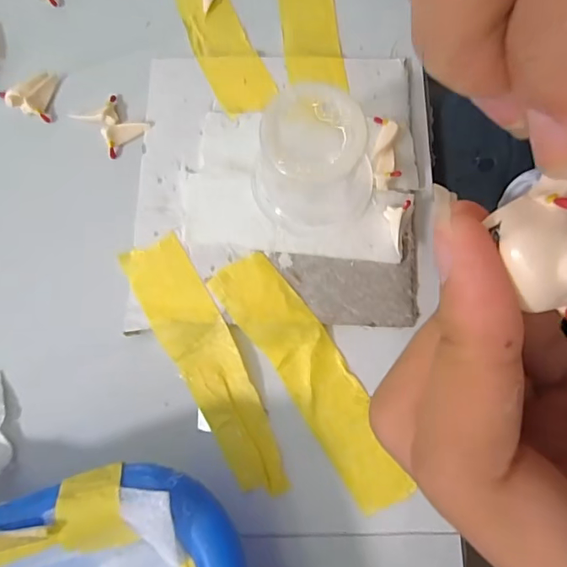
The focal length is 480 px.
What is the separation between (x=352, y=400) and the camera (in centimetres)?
14.8

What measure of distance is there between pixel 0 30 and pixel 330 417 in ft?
0.590

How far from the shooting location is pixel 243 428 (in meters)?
0.150

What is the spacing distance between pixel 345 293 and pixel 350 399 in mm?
32

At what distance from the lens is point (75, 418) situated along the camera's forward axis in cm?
15.5

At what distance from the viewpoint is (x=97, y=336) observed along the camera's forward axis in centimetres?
15.7

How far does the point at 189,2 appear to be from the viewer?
170 millimetres

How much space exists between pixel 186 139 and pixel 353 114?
66 mm

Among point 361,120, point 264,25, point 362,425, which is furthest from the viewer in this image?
point 264,25

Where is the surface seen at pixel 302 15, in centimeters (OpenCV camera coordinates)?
(0.7, -9.7, 16.6)

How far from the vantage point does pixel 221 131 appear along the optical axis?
0.518ft

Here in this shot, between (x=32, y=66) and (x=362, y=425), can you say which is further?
(x=32, y=66)

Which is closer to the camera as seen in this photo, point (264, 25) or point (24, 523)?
point (24, 523)

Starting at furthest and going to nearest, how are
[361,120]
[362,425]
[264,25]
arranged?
1. [264,25]
2. [362,425]
3. [361,120]

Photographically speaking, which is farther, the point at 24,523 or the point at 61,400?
the point at 61,400

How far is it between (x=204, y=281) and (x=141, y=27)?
98 millimetres

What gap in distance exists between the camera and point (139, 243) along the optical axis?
0.518ft

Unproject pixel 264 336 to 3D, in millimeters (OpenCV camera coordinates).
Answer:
(-6, 16, 150)

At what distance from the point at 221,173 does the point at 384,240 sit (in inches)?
2.25

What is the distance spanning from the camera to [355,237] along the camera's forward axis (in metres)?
0.150

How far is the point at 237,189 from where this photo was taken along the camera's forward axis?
15.4cm

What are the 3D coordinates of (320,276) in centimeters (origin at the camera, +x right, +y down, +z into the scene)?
(1.2, -0.3, 15.2)
